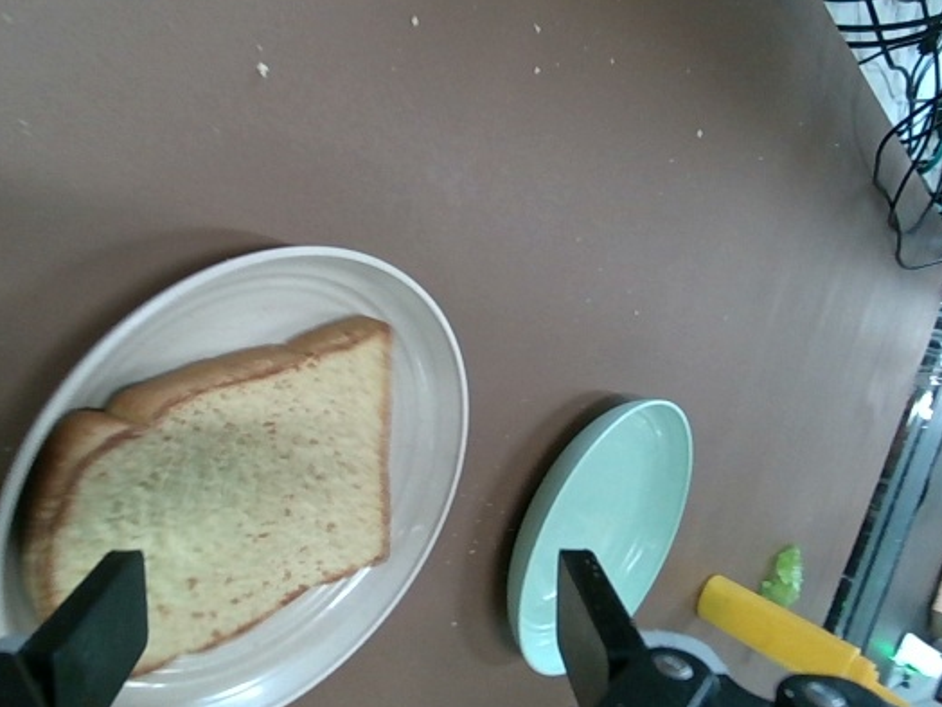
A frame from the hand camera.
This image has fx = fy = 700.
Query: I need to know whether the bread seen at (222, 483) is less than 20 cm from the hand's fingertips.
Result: yes
